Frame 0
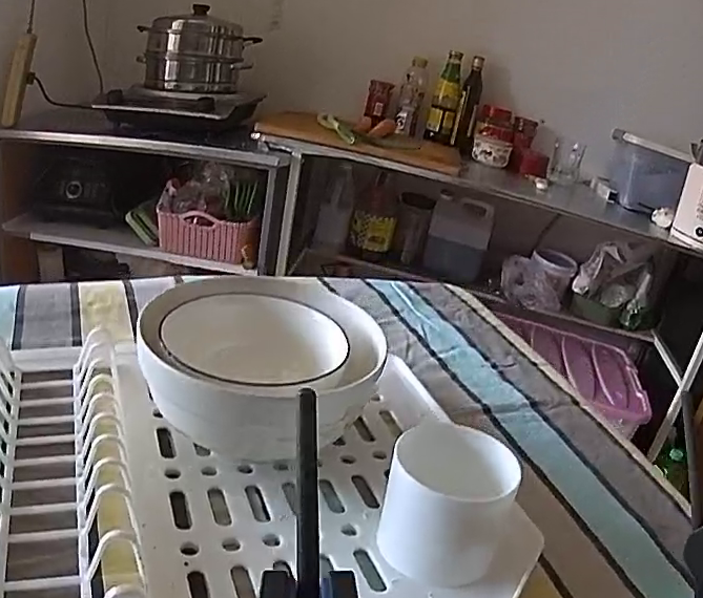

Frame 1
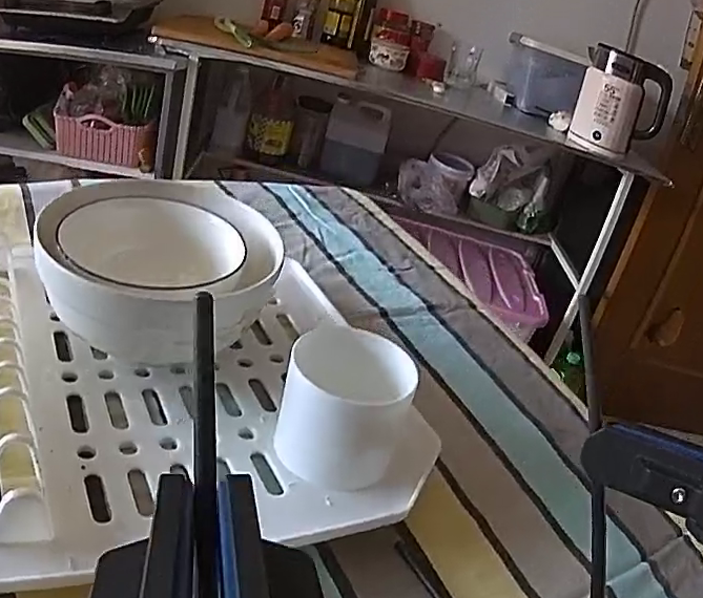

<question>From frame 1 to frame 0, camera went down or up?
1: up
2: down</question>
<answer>1</answer>
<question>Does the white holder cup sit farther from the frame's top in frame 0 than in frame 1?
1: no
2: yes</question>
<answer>2</answer>
